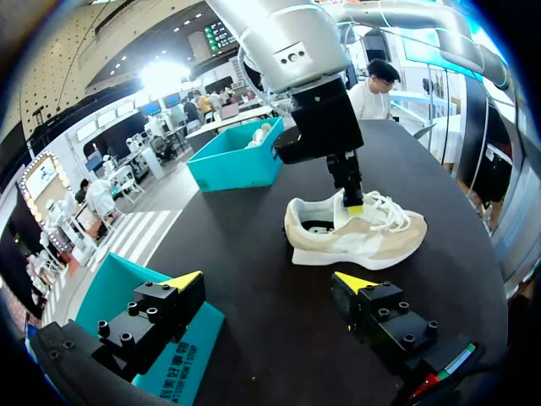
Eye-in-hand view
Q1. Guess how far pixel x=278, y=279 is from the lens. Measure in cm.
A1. I'd estimate 32.3 centimetres.

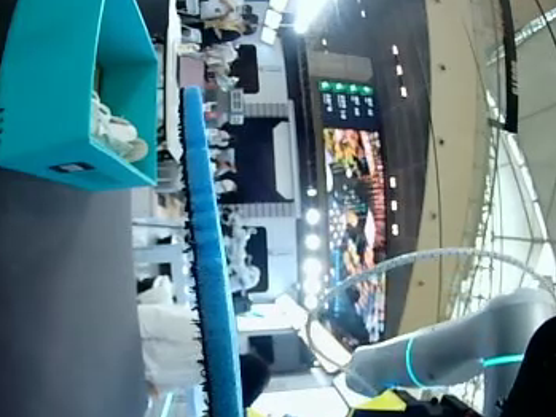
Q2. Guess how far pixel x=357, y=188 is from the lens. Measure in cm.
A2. I'd estimate 667.0 centimetres.

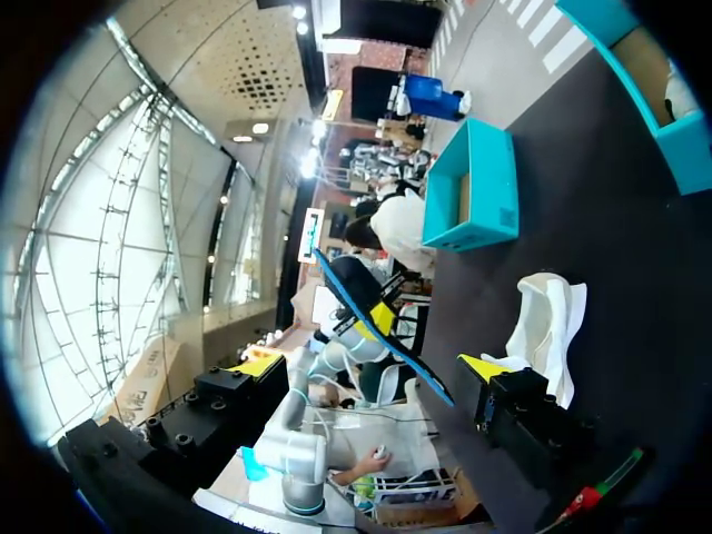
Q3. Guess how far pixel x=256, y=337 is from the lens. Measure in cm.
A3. I'd estimate 658.5 centimetres.

